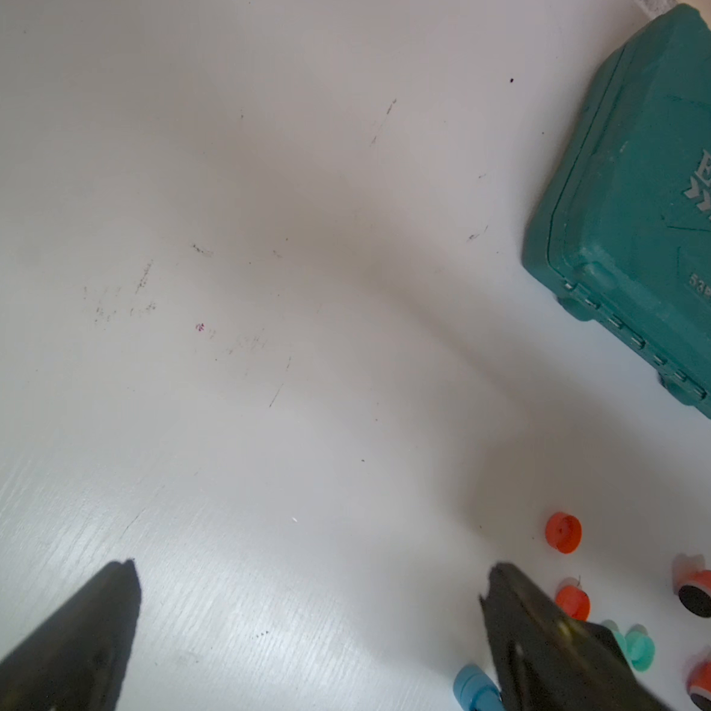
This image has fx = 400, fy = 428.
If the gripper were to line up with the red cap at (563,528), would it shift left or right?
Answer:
right
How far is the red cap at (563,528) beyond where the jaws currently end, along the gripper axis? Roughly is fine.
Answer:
0.15 meters
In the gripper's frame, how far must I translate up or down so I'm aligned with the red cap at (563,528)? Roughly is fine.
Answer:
0.16 meters down
